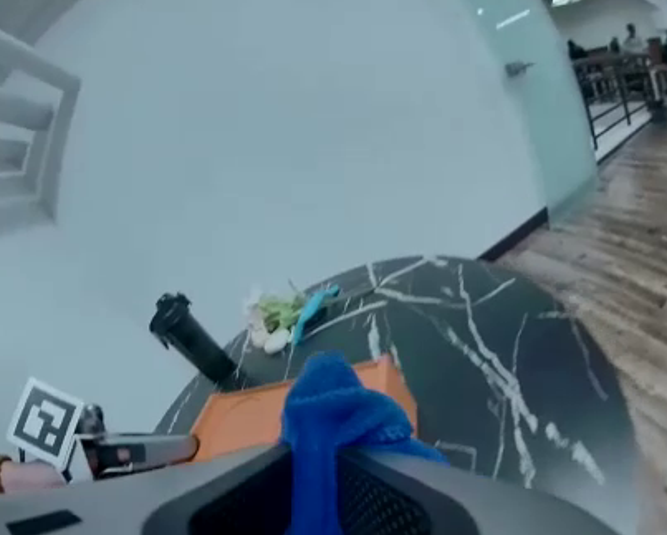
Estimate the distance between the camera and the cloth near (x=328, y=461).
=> The camera is 3 in from the cloth near (x=328, y=461).
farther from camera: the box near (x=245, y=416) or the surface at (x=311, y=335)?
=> The surface at (x=311, y=335) is deeper.
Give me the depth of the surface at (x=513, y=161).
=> Somewhere near 53 in.
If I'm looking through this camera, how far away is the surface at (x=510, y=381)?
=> Estimated at 7 in.
